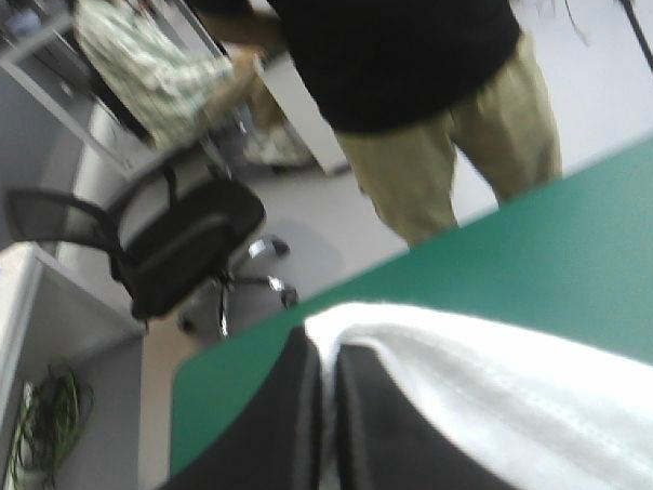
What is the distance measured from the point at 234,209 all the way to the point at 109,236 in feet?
1.344

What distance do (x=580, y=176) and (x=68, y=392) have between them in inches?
87.57

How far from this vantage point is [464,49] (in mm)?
798

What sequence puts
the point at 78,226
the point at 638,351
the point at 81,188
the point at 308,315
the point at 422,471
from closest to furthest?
the point at 422,471 → the point at 638,351 → the point at 308,315 → the point at 78,226 → the point at 81,188

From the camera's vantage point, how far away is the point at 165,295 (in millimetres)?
1620

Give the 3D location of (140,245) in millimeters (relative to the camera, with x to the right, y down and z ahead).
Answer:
(-659, -1, 1894)

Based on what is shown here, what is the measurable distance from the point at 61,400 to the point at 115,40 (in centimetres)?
146.9

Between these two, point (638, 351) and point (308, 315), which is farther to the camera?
point (308, 315)

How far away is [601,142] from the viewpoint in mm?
1700

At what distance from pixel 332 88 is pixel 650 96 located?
1381 millimetres

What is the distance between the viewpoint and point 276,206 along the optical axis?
2.455m

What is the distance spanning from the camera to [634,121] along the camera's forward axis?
5.542 ft

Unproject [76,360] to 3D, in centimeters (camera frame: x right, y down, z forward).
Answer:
(-109.4, 50.5, 237.7)

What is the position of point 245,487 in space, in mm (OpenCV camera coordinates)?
(-9, 28, 63)

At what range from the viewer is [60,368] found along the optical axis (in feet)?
7.800

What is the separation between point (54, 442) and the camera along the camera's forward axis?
2.134m

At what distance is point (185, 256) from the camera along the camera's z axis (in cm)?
163.2

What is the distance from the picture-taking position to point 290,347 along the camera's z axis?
0.343 feet

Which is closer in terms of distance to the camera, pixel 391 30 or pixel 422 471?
pixel 422 471

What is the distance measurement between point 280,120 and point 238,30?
5.370 feet

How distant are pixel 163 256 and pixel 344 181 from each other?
3.175 ft

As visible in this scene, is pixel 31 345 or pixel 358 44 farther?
pixel 31 345

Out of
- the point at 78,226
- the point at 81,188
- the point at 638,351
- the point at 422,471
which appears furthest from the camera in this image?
the point at 81,188
